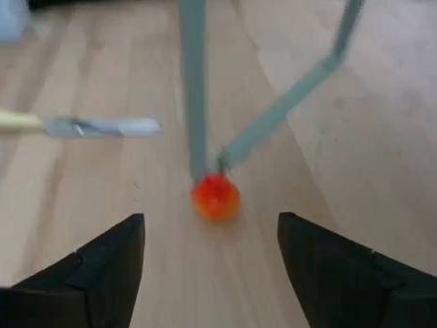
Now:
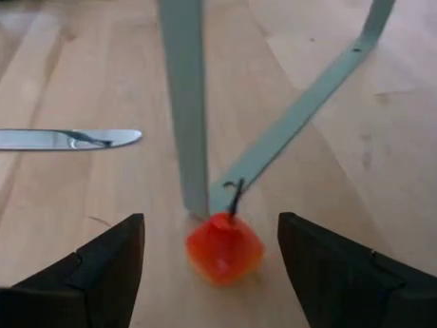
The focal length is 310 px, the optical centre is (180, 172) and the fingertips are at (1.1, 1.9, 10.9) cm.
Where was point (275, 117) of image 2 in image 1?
[259, 114]
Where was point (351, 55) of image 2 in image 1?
[320, 70]
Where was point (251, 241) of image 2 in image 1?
[233, 190]
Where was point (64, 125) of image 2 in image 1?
[100, 115]
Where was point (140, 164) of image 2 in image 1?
[158, 146]
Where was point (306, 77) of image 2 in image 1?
[284, 85]
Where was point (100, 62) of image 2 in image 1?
[123, 69]
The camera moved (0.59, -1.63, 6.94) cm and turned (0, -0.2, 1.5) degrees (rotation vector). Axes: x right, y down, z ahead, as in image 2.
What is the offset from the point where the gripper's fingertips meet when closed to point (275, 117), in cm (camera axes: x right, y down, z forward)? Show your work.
Same point in image 1: (259, 114)
Lens distortion: small, but the shift is too small to rely on once the turn is undone
Estimated depth ≈ 20.2 cm
Right of the camera = (x - centre x) * depth / focal length = (275 - 180) * 20.2 / 310 = 6.2 cm
Down from the camera = (y - centre y) * depth / focal length = (117 - 172) * 20.2 / 310 = -3.6 cm
From the fingertips = (right, down, depth) - fingertips = (6.2, -3.6, 20.2) - (1.1, 1.9, 10.9) = (5.1, -5.5, 9.3) cm
Between the fingers? no
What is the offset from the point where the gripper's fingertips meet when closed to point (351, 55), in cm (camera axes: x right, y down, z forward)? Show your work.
Same point in image 1: (320, 70)
Lens distortion: small
With the camera's turn undone = (320, 70) rotated by (0, 0.2, -1.5) degrees = (319, 66)
Disparity in x = 319 - 351 = -32 px
Pixels from centre = 319 - 180 = 139 px
Depth = (focal length * move right - pixels from centre * move ahead) / disparity = (310 * 0.59 - 139 * 6.94) / (-32) = (182.9 - 964.66) / (-32) = -781.76 / (-32) = 24.4 cm
Right of the camera ≈ 13.6 cm
Down from the camera ≈ -9.3 cm
From the fingertips = (right, down, depth) - fingertips = (13.6, -9.3, 24.4) - (1.1, 1.9, 10.9) = (12.5, -11.2, 13.5) cm
Between the fingers? no
